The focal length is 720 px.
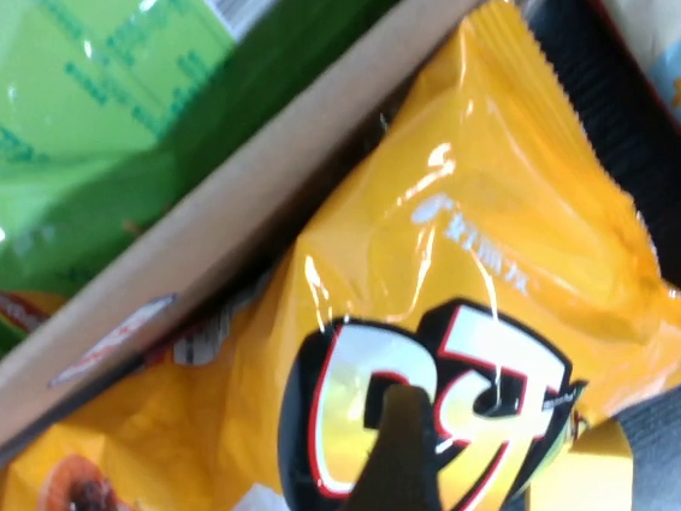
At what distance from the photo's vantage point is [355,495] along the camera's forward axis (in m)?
0.079

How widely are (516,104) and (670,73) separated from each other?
55mm

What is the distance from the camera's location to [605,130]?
0.262 meters

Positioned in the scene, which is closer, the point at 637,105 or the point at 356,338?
the point at 356,338

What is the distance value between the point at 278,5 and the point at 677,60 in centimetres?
10.7

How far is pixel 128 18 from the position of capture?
154mm

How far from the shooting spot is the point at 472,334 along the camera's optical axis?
182 mm

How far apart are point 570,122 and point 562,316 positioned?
51 mm

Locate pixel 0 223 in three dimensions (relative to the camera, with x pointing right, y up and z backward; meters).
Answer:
(-0.081, 0.008, -0.176)

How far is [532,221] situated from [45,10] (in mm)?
119

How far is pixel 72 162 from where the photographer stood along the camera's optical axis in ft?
0.559

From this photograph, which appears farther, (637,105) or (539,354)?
(637,105)

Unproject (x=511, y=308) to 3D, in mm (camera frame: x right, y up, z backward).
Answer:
(43, -13, -183)

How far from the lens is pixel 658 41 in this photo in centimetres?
19.6

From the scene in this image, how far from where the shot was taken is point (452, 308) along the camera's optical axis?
0.590 ft

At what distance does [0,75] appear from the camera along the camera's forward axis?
155 millimetres

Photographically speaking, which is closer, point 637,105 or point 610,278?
point 610,278

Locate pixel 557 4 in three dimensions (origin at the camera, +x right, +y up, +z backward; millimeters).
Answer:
(76, 88, -255)

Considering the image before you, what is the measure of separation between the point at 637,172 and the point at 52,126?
0.644 ft

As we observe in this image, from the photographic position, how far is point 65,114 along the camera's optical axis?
16.3 cm
